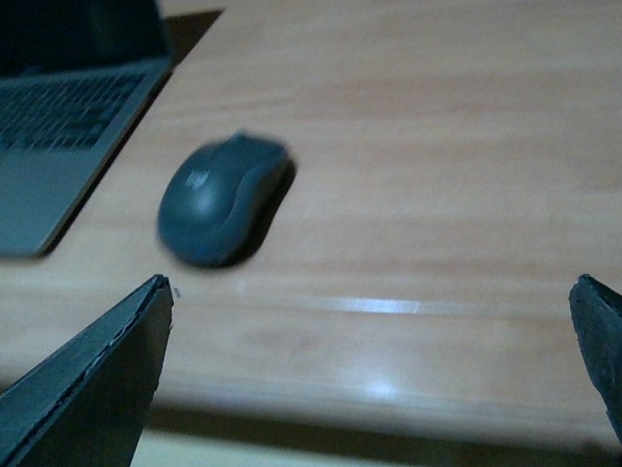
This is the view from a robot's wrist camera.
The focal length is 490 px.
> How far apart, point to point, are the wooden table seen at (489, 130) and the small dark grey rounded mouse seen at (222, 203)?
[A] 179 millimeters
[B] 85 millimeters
[A] 179 millimeters
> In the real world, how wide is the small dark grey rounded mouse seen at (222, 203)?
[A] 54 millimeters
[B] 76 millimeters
[A] 54 millimeters
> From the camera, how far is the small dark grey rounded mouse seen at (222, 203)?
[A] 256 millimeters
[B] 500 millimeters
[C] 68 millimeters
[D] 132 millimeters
[A] 256 millimeters
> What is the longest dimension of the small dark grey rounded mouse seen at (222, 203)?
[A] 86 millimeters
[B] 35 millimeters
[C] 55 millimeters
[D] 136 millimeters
[A] 86 millimeters
